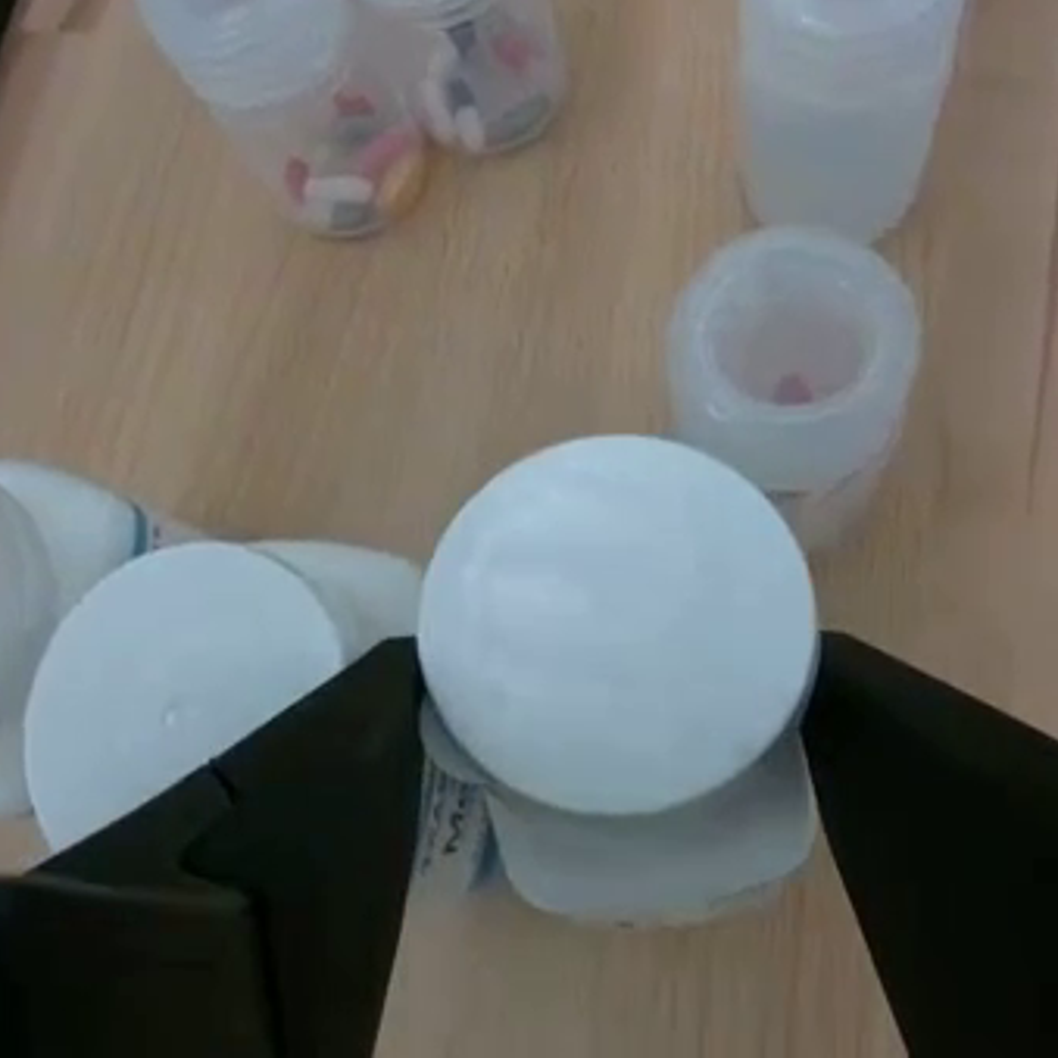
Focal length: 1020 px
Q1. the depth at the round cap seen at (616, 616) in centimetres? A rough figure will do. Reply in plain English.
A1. The depth is 10 cm.

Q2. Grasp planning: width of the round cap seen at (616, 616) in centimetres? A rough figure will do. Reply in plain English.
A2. The round cap seen at (616, 616): about 4 cm.

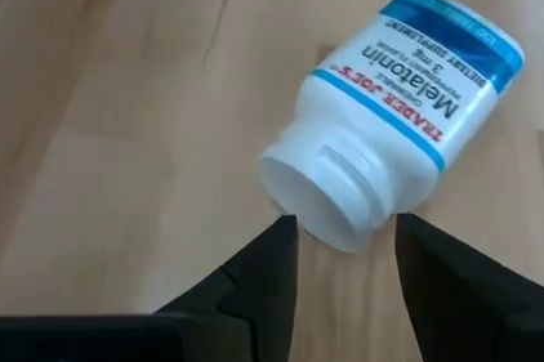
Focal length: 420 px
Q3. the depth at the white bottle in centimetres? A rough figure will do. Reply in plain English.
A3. The depth is 12 cm.

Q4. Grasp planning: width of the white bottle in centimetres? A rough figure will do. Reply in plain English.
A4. The white bottle: about 5 cm.

